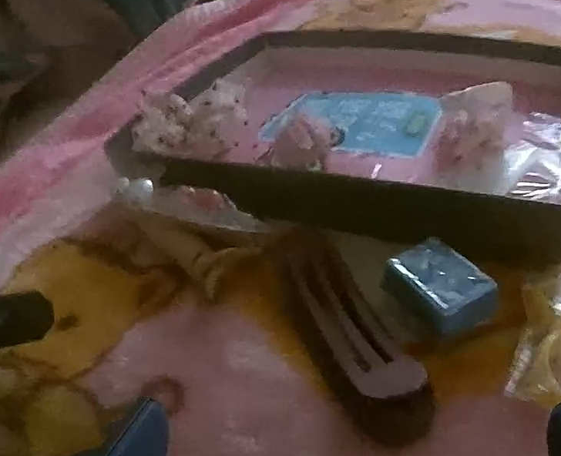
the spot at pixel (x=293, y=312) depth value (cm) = 20.9
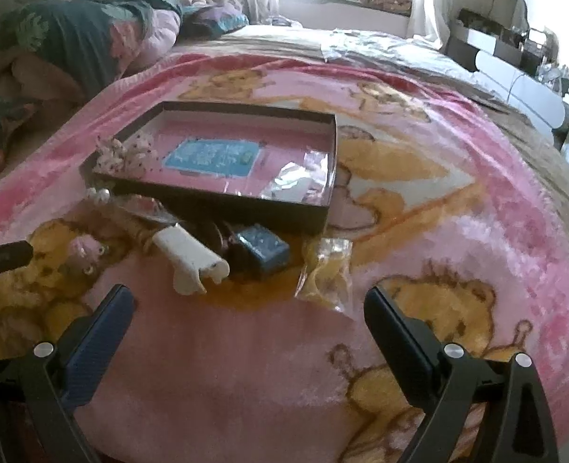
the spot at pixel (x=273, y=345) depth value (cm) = 20.2
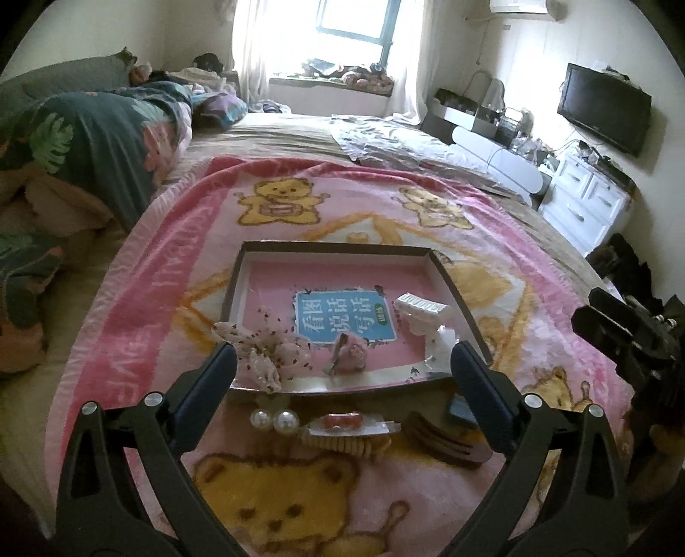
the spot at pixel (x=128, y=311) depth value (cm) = 27.6
